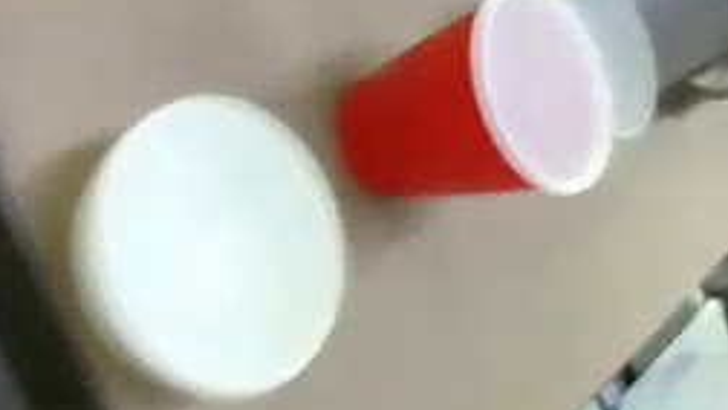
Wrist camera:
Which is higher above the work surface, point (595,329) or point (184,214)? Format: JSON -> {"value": "point (184,214)"}
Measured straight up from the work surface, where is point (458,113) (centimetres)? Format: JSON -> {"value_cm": 8.7}
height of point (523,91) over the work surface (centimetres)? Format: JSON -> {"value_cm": 9.8}
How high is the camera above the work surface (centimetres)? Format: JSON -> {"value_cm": 34.7}
